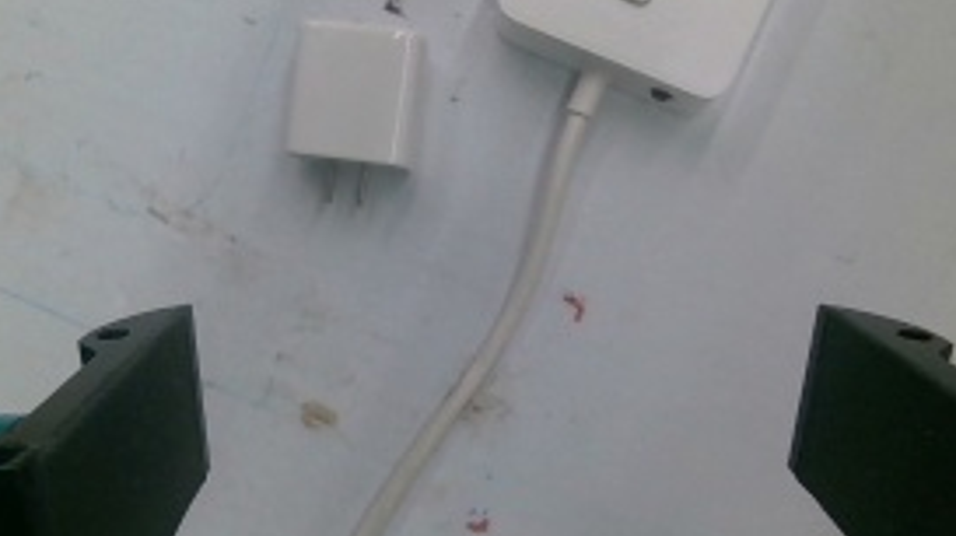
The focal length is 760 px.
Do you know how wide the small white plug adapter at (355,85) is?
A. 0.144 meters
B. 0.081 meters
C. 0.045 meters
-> C
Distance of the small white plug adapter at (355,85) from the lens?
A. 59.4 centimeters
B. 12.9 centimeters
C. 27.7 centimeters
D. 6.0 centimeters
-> C
